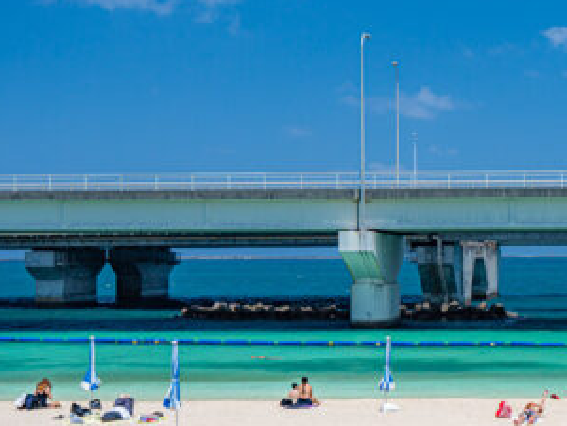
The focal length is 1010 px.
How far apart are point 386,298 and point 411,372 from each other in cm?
2252

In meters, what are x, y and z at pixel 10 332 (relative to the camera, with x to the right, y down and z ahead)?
(-16.90, 7.49, 65.86)

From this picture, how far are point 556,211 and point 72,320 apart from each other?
131 feet

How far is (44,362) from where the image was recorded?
4622 centimetres

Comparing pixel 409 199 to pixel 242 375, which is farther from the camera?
pixel 409 199

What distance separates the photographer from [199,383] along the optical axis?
120 feet

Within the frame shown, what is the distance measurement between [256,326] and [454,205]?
67.2 feet

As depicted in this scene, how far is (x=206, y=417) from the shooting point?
25712 mm

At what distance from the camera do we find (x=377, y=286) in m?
62.3

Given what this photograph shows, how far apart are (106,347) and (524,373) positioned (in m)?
26.0

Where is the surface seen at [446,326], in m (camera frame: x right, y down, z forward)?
(11.04, 7.69, 67.48)

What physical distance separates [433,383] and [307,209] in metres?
25.5

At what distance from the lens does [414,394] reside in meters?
31.2

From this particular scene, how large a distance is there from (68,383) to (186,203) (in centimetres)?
2441

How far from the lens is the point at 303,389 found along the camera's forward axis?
2784 cm

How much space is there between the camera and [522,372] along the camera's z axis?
38.8 meters

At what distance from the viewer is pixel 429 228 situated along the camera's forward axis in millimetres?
58039

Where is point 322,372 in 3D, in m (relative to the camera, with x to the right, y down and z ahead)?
(1.54, 6.27, 39.86)

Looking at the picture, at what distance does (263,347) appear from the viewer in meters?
53.7
